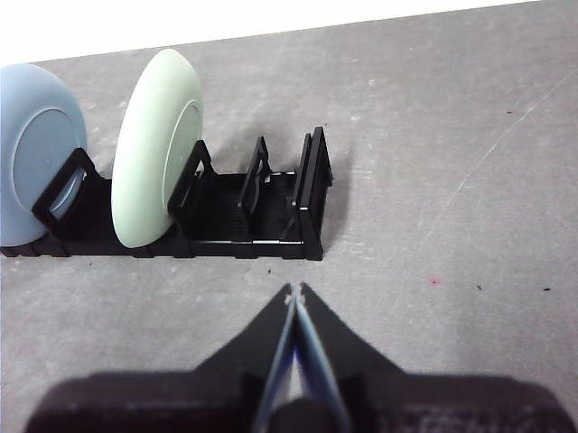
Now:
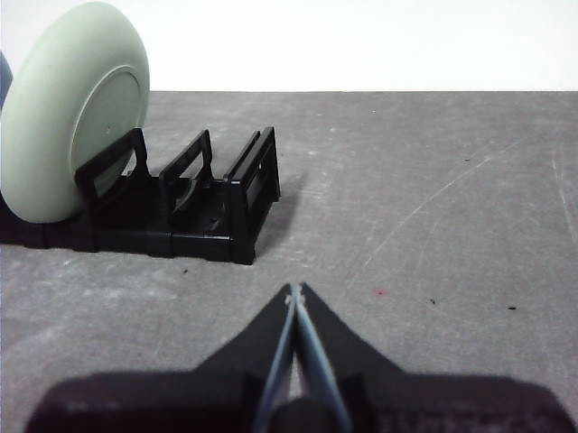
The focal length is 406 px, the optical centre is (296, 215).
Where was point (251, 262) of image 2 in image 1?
[321, 258]
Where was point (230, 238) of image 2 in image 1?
[302, 242]
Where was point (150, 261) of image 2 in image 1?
[239, 263]
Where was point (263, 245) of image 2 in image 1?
[328, 239]
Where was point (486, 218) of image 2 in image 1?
[527, 190]
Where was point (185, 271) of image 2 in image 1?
[269, 271]
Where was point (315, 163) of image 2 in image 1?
[360, 132]
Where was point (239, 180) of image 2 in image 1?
[307, 206]
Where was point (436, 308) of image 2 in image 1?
[482, 293]
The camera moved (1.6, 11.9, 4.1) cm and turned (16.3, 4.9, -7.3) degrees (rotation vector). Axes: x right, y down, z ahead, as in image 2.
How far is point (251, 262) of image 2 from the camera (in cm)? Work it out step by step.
Same point in image 1: (321, 258)
Lens distortion: small
Without the rotation = (321, 258) rotated by (-16.3, -4.9, 7.3) degrees = (273, 382)
Parallax in y = 382 - 262 = 120 px
Pixels from centre = 382 - 215 = 167 px
Depth = (focal length · move down - pixels from centre · move ahead) / parallax = (406 · 11.9 - 167 · 4.1) / 120 = (4831.4 - 684.7) / 120 = 4146.7 / 120 = 34.6 cm
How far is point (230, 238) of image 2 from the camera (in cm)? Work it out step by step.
Same point in image 1: (302, 242)
Lens distortion: small
Without the rotation = (302, 242) rotated by (-16.3, -4.9, 7.3) degrees = (255, 362)
Parallax in y = 362 - 238 = 124 px
Pixels from centre = 362 - 215 = 147 px
Depth = (focal length · move down - pixels from centre · move ahead) / parallax = (406 · 11.9 - 147 · 4.1) / 124 = (4831.4 - 602.7) / 124 = 4228.7 / 124 = 34.1 cm
